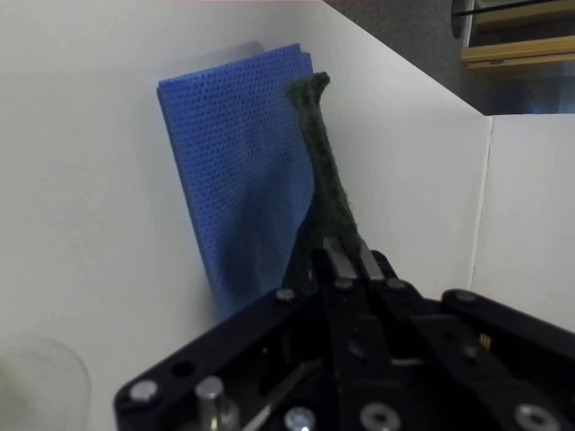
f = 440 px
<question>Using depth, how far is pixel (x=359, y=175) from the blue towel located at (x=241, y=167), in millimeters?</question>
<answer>~161 millimetres</answer>
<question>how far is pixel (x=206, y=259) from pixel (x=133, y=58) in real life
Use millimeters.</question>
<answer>~111 millimetres</answer>
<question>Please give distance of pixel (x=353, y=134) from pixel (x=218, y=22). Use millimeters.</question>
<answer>~165 millimetres</answer>
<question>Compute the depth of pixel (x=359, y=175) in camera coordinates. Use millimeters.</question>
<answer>~394 millimetres</answer>
